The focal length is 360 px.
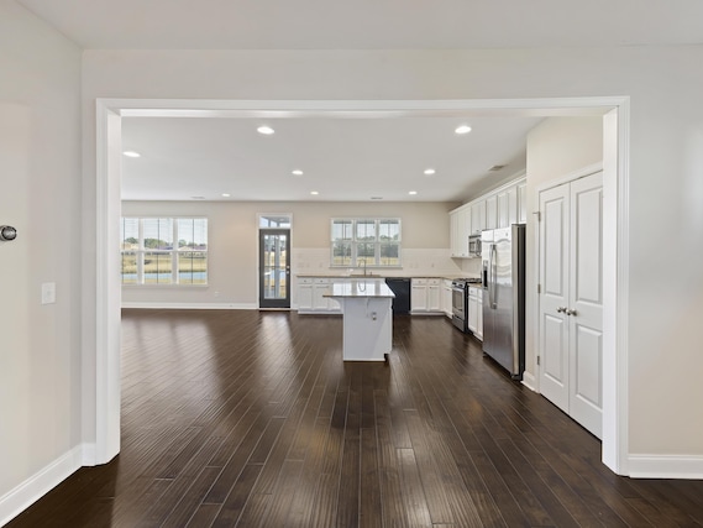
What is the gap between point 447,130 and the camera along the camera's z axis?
3810 mm

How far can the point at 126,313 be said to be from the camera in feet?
28.0

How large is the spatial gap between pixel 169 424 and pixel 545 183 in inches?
156

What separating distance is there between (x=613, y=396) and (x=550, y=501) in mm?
802

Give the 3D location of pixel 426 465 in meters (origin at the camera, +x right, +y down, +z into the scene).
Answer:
(0.49, 1.31, 2.30)

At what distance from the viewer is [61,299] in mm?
2264

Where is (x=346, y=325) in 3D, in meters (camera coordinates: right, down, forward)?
(-0.06, 0.82, 4.72)

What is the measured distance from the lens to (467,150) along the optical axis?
177 inches

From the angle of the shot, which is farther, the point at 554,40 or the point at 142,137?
the point at 142,137

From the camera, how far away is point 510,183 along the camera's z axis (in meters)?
4.95

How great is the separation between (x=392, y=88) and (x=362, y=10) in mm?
488

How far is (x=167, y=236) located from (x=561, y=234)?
913 cm

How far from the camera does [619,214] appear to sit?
7.28ft

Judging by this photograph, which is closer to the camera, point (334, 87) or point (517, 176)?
point (334, 87)

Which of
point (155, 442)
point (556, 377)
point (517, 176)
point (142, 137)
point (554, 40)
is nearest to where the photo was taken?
point (554, 40)

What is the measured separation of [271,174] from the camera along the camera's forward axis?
611 cm

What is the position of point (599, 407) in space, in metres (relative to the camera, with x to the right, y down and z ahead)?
(1.88, 1.08, 2.62)

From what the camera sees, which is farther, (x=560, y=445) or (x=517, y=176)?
(x=517, y=176)

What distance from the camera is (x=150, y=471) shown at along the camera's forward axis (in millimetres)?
2295

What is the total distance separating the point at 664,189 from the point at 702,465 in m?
1.75

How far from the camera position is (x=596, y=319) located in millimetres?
2665

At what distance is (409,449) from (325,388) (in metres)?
1.35

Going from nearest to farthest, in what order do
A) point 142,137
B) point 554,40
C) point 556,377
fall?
point 554,40, point 556,377, point 142,137
